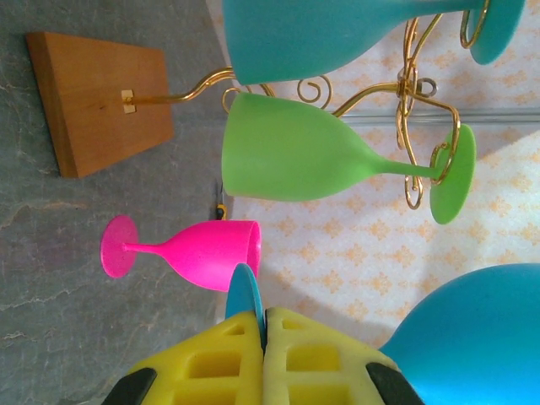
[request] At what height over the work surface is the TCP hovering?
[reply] 22.2 centimeters
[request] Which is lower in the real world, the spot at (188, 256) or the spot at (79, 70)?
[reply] the spot at (79, 70)
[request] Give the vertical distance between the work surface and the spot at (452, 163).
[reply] 32.7 centimeters
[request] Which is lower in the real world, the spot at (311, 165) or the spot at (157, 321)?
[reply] the spot at (157, 321)
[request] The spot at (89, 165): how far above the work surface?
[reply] 2.0 centimeters
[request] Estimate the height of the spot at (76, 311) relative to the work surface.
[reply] 0.0 centimeters
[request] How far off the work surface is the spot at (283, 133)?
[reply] 21.0 centimeters
